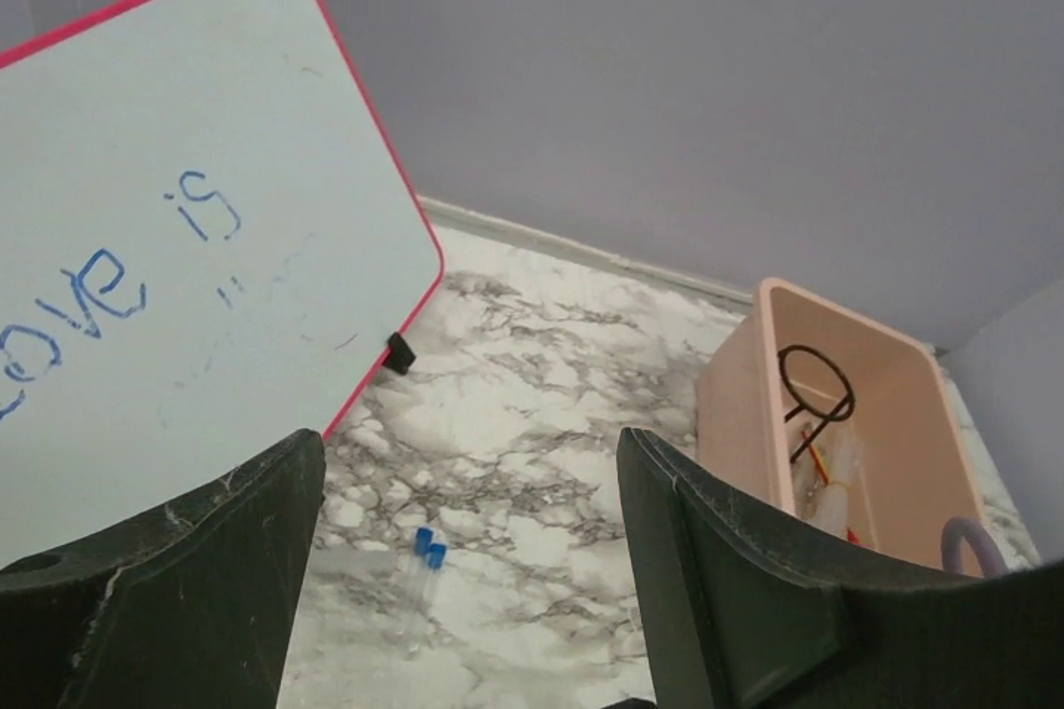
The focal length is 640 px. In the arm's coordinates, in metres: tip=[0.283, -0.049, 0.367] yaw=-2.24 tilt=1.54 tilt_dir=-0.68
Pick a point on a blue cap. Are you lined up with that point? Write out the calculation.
Blue cap: at (436, 554)
Where the gripper would land if it went straight down: (295, 707)
Error right in the picture ≈ 0.084 m
Error up in the picture ≈ 0.108 m
Picture right, in the arm's axes = (cos(yaw), sin(yaw)) = (cos(-2.24), sin(-2.24)) = (-0.620, -0.784)
Picture up, in the arm's axes = (-sin(yaw), cos(yaw)) = (0.784, -0.620)
Move = error right × picture right + error up × picture up = 0.084 × (-0.620, -0.784) + 0.108 × (0.784, -0.620) = (0.033, -0.133) m
Goal = tip + move = (0.283, -0.049) + (0.033, -0.133) = (0.316, -0.182) m
Length of the move = √(0.033² + (-0.133)²) = 0.137 m
Lined up (within 0.02 m)? 0.137 ≥ 0.02, so no
